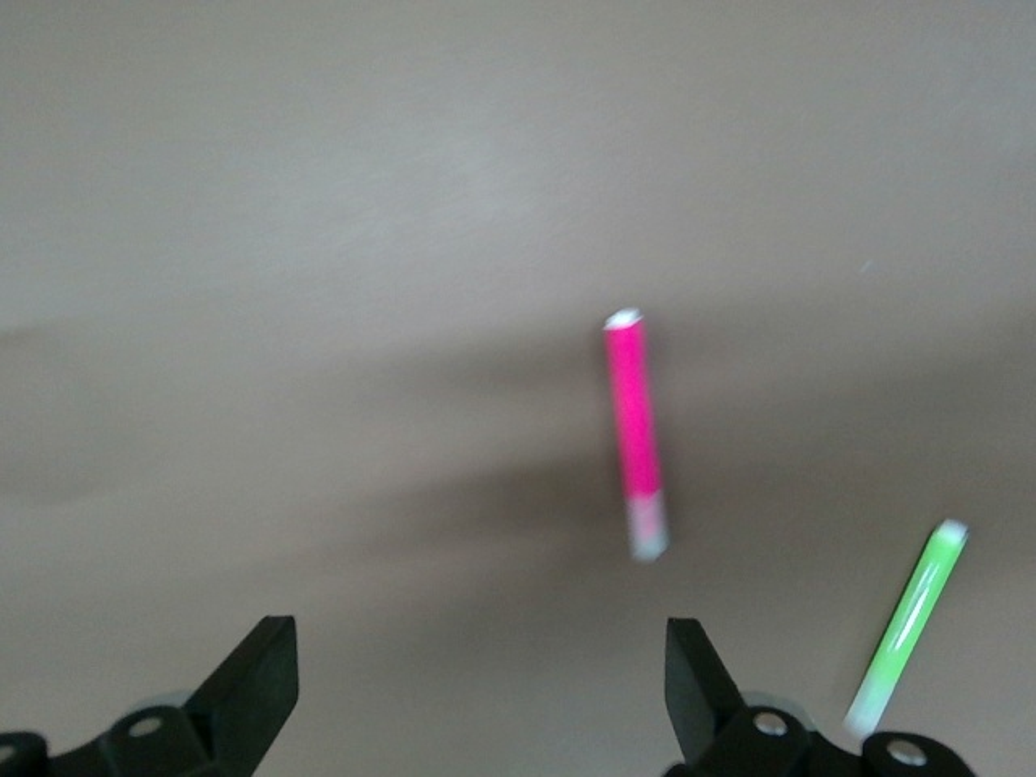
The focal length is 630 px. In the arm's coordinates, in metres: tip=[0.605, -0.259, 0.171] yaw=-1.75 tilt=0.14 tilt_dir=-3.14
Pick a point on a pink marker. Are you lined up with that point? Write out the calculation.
Pink marker: at (624, 331)
Spot straight below the gripper: (494, 439)
Gap right in the image ≈ 0.067 m
Gap up in the image ≈ 0.057 m
Image right, in the arm's axes = (cos(yaw), sin(yaw)) = (cos(-1.75), sin(-1.75)) = (-0.178, -0.984)
Image up, in the arm's axes = (-sin(yaw), cos(yaw)) = (0.984, -0.178)
Move = gap right * image right + gap up * image up = 0.067 * (-0.178, -0.984) + 0.057 * (0.984, -0.178) = (0.044, -0.076) m
Goal = tip + move = (0.605, -0.259) + (0.044, -0.076) = (0.649, -0.335) m
Length of the move = sqrt(0.044^2 + (-0.076)^2) = 0.088 m
Lined up (within 0.02 m)? 0.088 >= 0.02, so no
